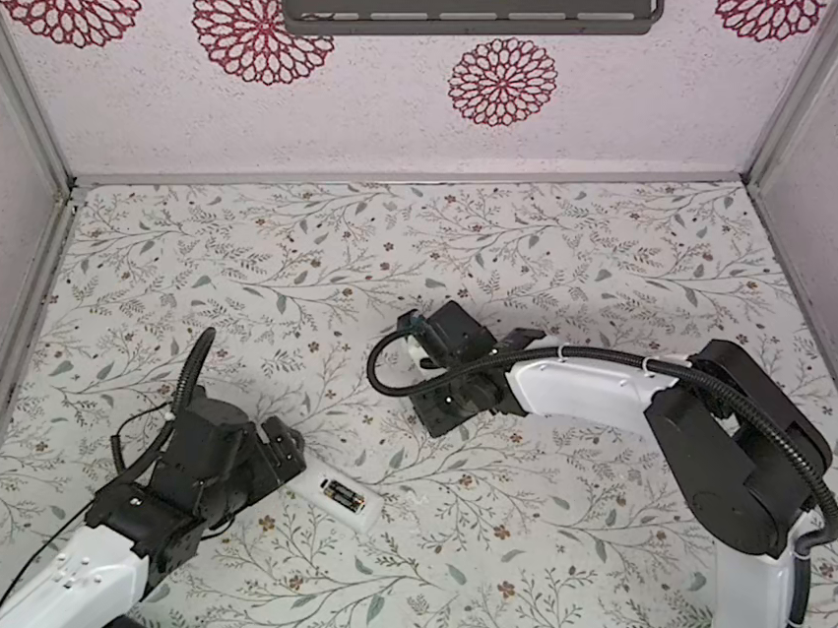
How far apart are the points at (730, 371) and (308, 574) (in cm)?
53.1
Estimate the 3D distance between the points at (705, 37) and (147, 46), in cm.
82.4
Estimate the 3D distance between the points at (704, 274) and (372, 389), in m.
0.605
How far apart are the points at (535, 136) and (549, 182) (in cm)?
8.2
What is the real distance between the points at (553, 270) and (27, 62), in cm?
85.2
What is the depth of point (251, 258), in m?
1.131
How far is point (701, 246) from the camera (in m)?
1.149
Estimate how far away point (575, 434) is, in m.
0.945
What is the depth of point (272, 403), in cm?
97.5
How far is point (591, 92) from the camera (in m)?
1.163
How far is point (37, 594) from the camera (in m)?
0.517
